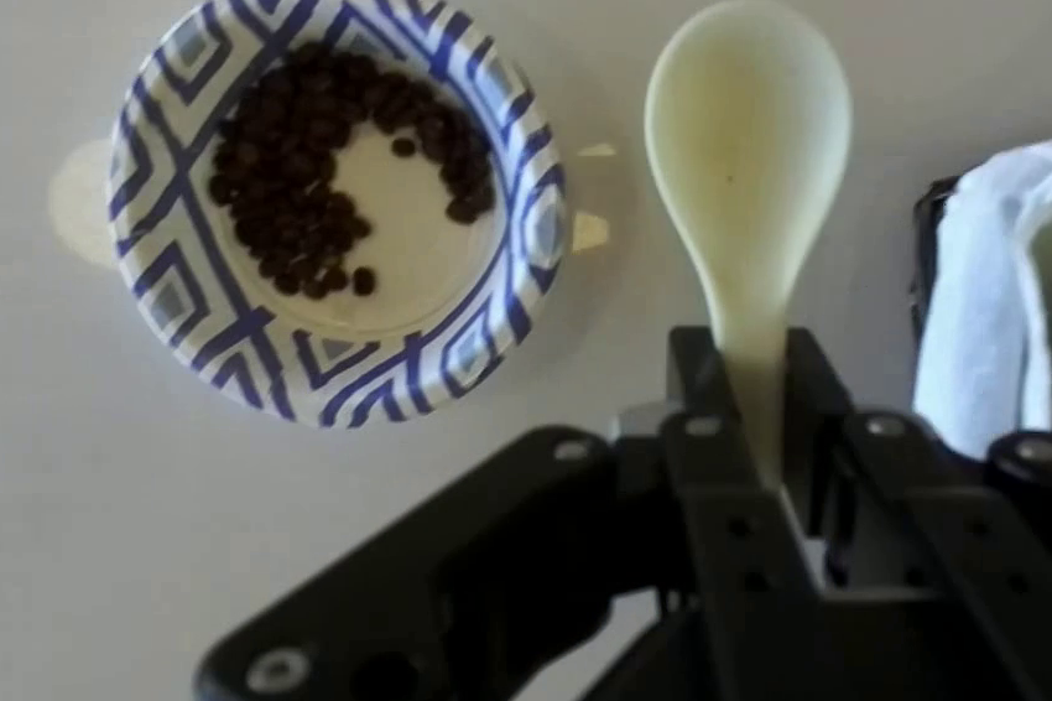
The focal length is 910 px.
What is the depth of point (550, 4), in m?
0.318
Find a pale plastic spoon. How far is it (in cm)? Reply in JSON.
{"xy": [746, 157], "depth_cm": 16.0}
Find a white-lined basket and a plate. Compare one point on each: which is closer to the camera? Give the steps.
White-lined basket: at (970, 316), depth ≈ 23.3 cm
Plate: at (167, 280), depth ≈ 30.2 cm
Comparison: 23.3 < 30.2
Closer: white-lined basket
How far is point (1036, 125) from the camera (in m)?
0.312
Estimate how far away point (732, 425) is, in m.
0.129
